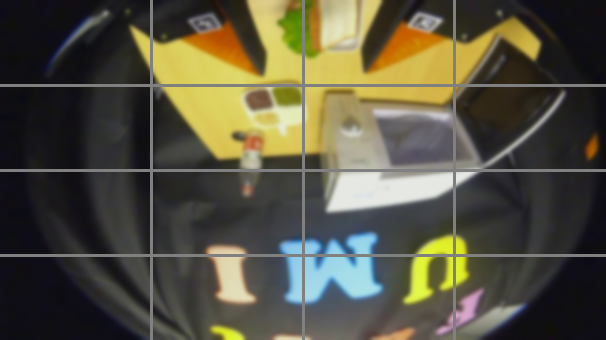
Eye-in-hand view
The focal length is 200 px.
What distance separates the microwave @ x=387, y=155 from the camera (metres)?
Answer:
0.372
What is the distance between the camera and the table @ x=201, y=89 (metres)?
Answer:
0.394
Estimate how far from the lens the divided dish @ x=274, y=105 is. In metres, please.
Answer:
0.463
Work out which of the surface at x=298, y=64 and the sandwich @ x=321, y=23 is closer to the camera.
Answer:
sandwich @ x=321, y=23
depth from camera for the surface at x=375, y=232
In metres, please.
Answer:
0.614
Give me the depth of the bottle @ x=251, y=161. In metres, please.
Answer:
0.530
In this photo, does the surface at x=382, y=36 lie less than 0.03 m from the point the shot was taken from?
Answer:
No.
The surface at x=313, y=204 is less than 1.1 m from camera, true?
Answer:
Yes.
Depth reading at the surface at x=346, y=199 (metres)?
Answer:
0.484
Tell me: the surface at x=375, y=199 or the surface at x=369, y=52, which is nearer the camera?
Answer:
surface at x=369, y=52
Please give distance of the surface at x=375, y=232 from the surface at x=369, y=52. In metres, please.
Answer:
0.651
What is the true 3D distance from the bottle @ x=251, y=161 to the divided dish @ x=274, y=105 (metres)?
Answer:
0.187
